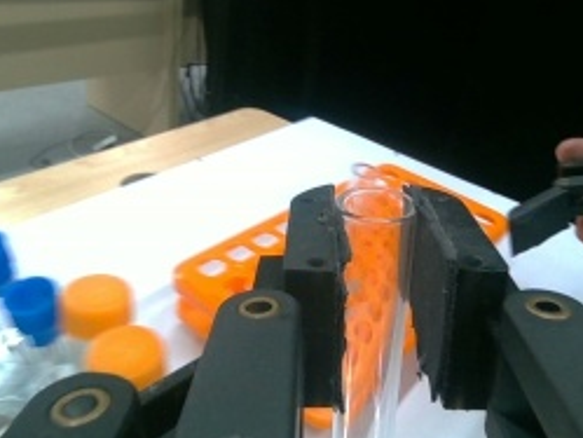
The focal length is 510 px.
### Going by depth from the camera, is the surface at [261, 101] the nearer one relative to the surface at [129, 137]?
Yes.

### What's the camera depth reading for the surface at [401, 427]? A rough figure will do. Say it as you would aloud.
Twenty-eight centimetres.

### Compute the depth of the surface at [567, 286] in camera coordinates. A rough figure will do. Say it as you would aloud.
Forty-one centimetres.

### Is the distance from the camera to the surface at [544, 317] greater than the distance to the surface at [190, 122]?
No.

